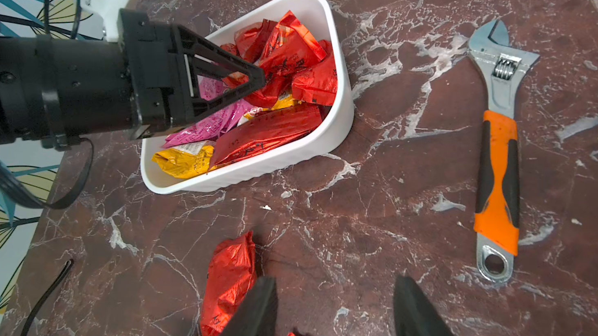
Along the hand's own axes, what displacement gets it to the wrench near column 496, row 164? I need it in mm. 124 mm right; 26 mm down; 118 mm forward
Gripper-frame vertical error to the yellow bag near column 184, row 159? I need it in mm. 69 mm down
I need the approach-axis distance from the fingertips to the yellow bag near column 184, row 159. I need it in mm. 192 mm
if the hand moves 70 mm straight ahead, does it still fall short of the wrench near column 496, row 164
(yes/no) Yes
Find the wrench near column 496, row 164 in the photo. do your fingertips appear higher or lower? Lower
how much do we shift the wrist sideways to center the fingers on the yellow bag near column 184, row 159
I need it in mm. 164 mm left
